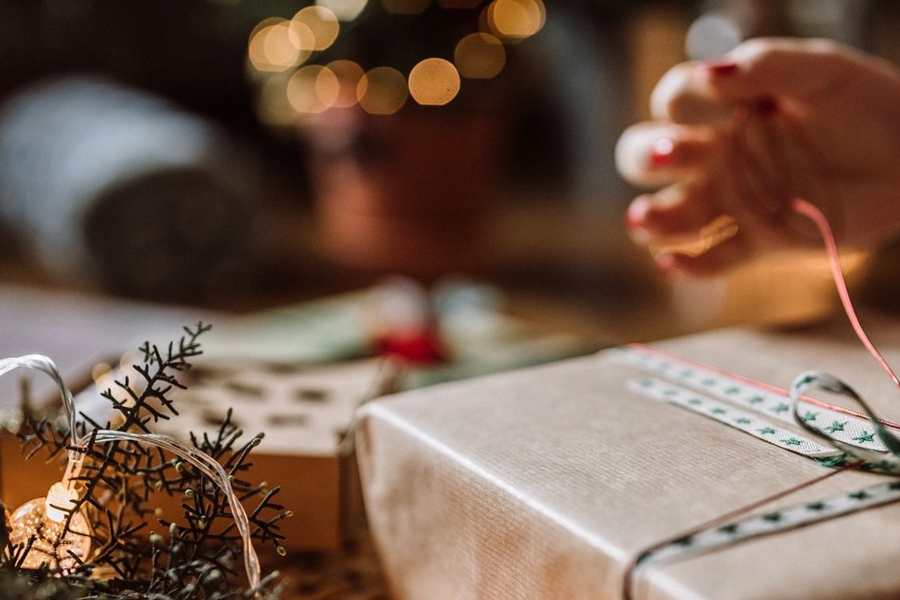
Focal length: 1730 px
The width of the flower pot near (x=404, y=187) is 0.14 m.
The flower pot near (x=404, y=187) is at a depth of 1.32 m.
